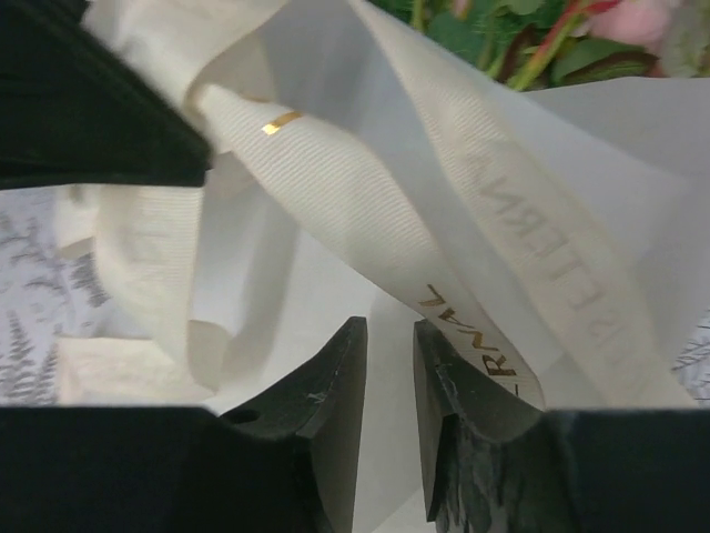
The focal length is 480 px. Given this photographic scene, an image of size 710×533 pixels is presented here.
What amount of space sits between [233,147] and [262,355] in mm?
143

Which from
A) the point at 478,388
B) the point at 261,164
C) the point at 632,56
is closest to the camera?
the point at 478,388

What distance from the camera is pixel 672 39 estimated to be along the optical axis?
6.32 inches

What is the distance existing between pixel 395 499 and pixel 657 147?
171 millimetres

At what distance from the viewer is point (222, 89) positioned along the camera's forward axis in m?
0.11

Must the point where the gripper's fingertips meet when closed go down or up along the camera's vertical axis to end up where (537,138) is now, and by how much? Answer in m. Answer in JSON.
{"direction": "up", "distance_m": 0.065}

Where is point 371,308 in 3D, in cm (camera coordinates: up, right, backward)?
(-1.9, 0.8, -22.2)

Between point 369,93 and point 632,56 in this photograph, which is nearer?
point 632,56

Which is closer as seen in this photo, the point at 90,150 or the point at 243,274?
the point at 90,150

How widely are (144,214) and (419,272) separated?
7.2 cm

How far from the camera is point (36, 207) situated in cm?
33.2

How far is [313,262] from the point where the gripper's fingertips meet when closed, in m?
0.09

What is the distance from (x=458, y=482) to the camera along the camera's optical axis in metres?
0.07

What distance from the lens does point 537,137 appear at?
0.16m

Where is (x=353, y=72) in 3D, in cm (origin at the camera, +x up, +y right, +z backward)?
(8.4, 0.0, -20.8)

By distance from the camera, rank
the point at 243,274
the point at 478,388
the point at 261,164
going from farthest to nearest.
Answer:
the point at 243,274, the point at 261,164, the point at 478,388

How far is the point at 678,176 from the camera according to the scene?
17.1 centimetres

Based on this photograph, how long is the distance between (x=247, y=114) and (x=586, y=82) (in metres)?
0.12

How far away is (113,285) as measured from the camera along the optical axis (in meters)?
0.13

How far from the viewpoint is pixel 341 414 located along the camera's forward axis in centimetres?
10.5

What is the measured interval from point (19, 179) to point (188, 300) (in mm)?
47

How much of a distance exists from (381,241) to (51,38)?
0.245 ft

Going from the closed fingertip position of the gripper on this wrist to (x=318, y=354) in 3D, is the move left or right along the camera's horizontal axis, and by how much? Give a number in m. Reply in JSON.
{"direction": "left", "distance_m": 0.019}

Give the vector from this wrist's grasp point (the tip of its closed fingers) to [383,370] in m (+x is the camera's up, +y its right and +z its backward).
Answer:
(-0.026, 0.002, -0.065)

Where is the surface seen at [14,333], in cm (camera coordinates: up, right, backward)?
(-4.1, -20.8, -30.8)

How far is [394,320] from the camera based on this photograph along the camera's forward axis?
8.53 inches

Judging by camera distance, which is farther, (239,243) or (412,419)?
(239,243)
